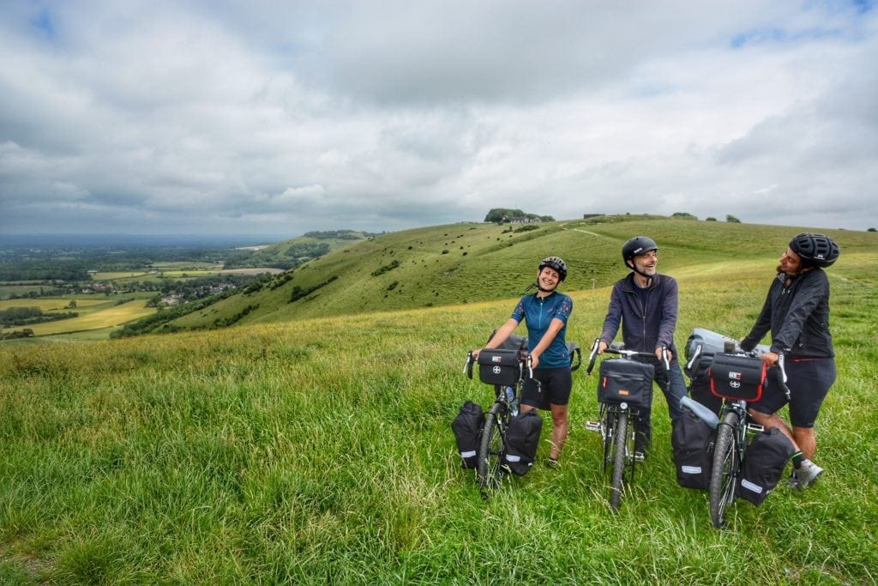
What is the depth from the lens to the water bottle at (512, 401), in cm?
479.7
